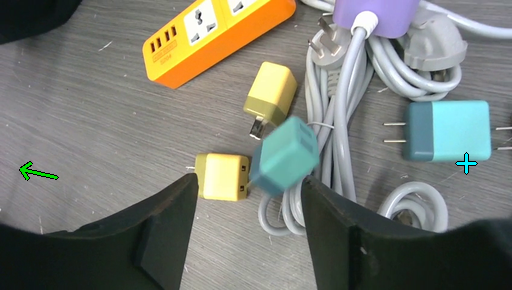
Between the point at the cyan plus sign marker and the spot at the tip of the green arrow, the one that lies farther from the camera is the spot at the tip of the green arrow.
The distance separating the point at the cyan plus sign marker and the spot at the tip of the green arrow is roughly 53 centimetres.
